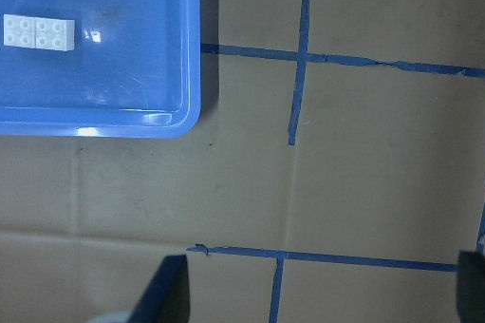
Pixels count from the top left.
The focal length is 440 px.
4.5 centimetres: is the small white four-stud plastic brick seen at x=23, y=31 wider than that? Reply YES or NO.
NO.
